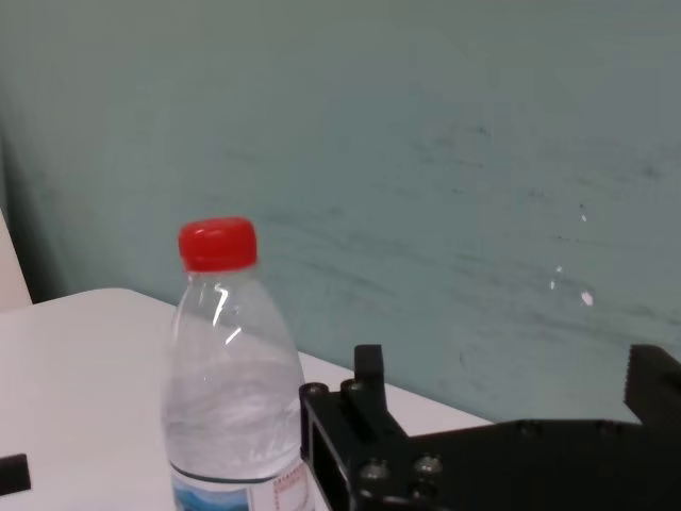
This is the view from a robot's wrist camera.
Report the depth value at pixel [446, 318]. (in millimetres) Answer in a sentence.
That's 551 mm.
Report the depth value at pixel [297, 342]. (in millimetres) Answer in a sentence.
That's 704 mm.
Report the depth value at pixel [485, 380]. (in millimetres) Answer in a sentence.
That's 537 mm.
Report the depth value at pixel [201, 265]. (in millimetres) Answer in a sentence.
That's 258 mm.
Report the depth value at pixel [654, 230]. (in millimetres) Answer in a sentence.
That's 414 mm.
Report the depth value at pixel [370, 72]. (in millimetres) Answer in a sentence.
That's 543 mm.
